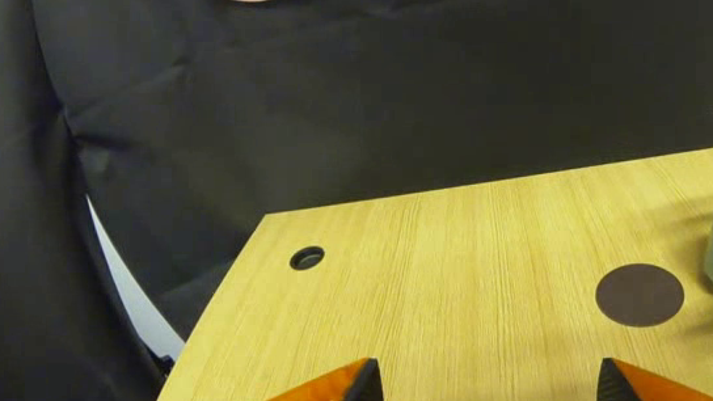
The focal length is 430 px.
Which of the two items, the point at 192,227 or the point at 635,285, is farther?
the point at 192,227

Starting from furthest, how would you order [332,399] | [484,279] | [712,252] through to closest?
[484,279] > [712,252] > [332,399]

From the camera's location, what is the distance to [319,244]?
2.030 ft

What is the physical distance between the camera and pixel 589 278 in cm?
38.9

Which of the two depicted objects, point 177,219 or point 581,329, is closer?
point 581,329

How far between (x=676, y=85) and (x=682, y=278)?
1.127 feet

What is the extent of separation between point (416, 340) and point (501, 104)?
366 millimetres

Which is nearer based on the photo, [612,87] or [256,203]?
[612,87]

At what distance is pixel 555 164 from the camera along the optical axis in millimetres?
586

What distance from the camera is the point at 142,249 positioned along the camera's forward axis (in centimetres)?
83.9

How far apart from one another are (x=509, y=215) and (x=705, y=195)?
0.282 m

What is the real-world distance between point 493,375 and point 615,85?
461mm

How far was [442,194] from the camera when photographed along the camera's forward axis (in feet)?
2.064

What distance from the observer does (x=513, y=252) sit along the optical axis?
1.541 ft

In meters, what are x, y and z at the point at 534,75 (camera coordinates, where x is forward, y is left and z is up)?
(0.496, -0.228, 0.191)

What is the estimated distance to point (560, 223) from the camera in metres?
0.484

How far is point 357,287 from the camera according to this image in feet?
1.676

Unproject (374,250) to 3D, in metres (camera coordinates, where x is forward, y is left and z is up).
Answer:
(0.564, -0.022, -0.077)

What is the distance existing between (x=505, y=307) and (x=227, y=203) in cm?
51.5

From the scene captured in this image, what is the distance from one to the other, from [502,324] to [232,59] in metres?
0.513

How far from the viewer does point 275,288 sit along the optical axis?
563 millimetres

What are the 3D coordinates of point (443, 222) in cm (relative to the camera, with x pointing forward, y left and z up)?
(57.0, -12.0, -3.4)

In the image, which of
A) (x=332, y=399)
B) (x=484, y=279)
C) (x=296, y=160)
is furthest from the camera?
(x=296, y=160)
